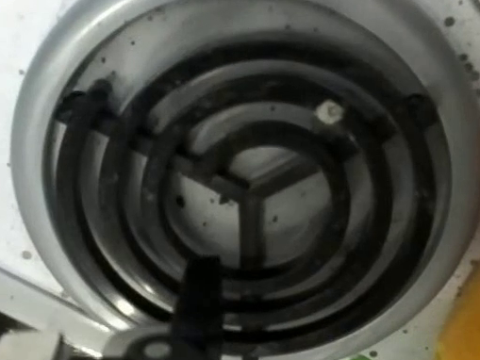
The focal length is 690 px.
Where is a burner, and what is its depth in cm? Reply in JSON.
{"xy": [249, 122], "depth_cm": 19.4}
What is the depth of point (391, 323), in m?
0.220
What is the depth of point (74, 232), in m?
0.204
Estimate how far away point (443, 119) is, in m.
0.189
